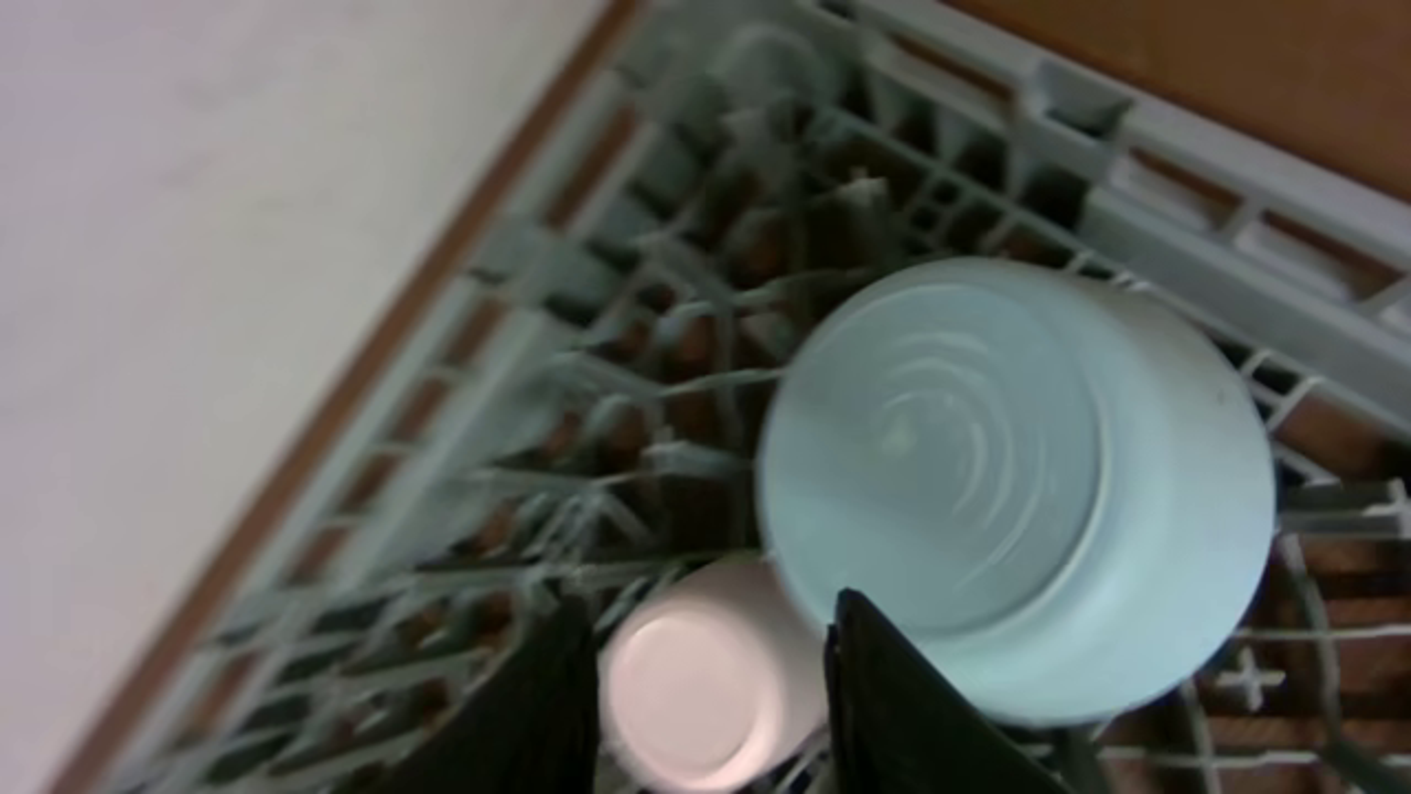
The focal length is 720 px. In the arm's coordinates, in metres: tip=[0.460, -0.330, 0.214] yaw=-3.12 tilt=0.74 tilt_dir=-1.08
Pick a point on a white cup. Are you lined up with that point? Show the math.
White cup: at (713, 693)
Going straight down, the gripper lands at: (828, 613)
Offset right in the image ≈ -0.040 m
Offset up in the image ≈ -0.025 m
Image right, in the arm's axes = (cos(yaw), sin(yaw)) = (cos(-3.12), sin(-3.12)) = (-1.000, -0.022)
Image up, in the arm's axes = (-sin(yaw), cos(yaw)) = (0.022, -1.000)
Move = offset right × image right + offset up × image up = -0.040 × (-1.000, -0.022) + (-0.025) × (0.022, -1.000) = (0.039, 0.026) m
Target = tip + move = (0.460, -0.330) + (0.039, 0.026) = (0.499, -0.304) m
Length of the move = √(0.039² + 0.026²) = 0.047 m
Lined up (within 0.02 m)? 0.047 ≥ 0.02, so no
